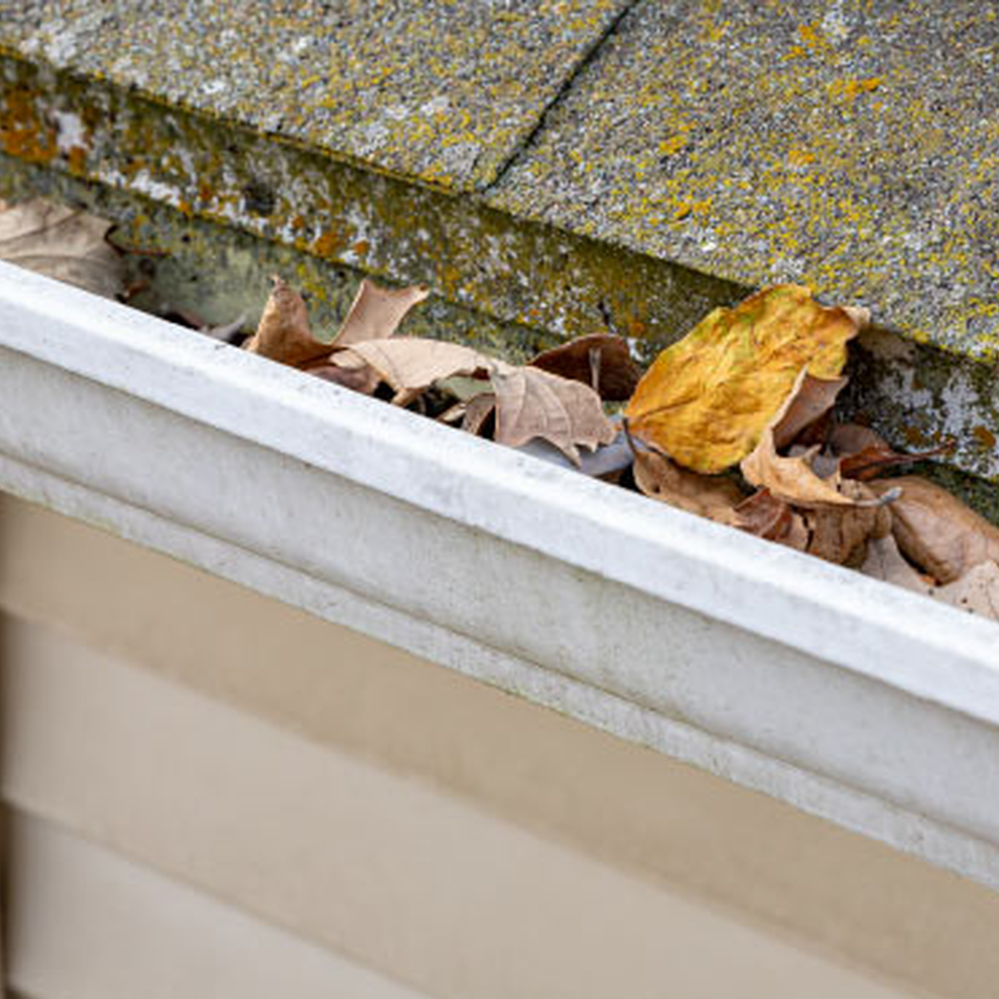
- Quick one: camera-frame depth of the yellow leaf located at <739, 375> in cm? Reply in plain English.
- The yellow leaf located at <739, 375> has a depth from the camera of 114 centimeters.
